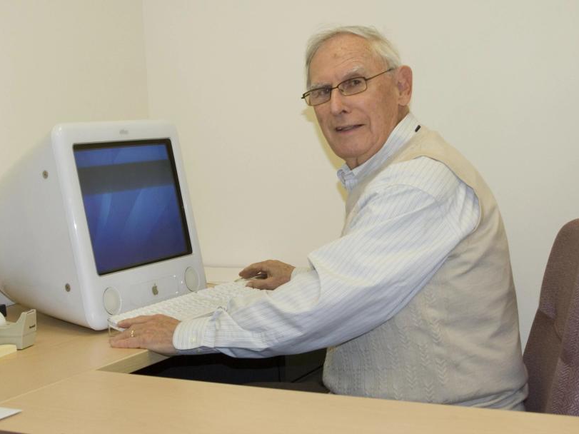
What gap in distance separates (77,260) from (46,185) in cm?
19

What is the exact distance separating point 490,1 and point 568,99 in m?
0.36

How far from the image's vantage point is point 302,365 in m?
2.03

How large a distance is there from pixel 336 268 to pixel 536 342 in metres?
0.54

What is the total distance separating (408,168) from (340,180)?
0.44 m

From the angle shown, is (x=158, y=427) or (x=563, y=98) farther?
(x=563, y=98)

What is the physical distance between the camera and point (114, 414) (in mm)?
1063

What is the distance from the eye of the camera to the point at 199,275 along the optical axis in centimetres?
191

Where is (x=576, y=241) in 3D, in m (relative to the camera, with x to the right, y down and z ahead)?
(0.57, 0.05, 1.40)

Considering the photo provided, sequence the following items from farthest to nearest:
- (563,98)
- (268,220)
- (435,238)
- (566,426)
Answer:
(268,220) → (563,98) → (435,238) → (566,426)

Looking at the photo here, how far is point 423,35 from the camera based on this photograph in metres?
2.12

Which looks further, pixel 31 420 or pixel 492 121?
pixel 492 121

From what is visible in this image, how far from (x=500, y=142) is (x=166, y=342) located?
118 cm

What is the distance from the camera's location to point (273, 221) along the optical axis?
244 centimetres

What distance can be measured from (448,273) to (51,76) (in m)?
1.41

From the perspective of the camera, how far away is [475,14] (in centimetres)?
205

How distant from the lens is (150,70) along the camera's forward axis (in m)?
2.62

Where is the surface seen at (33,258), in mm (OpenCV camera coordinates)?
(-613, 100, 1666)

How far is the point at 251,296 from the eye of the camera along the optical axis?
4.89 feet

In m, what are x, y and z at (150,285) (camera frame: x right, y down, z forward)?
(-0.35, 0.17, 1.75)

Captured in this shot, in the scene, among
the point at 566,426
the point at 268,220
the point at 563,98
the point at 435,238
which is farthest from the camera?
the point at 268,220

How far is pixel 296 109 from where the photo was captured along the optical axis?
93.0 inches

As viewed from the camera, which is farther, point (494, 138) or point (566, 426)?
point (494, 138)
